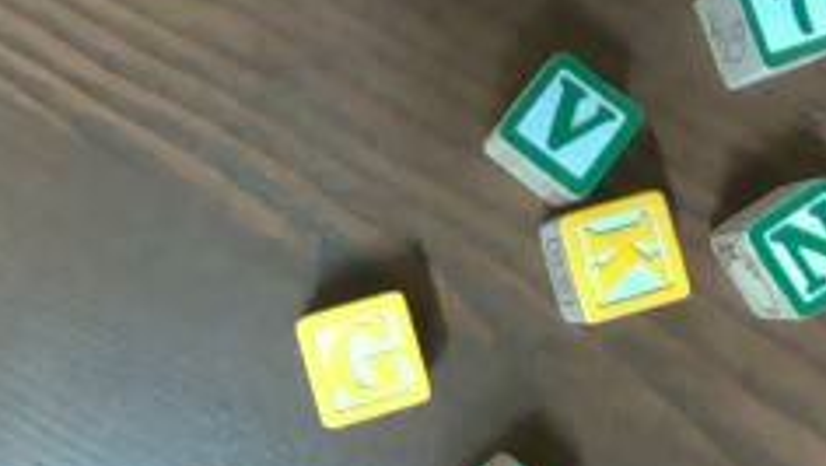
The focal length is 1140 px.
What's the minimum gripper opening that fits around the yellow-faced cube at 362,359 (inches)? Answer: Maybe 1.2 inches.
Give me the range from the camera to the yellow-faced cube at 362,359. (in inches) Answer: Roughly 11.9 inches from the viewpoint.
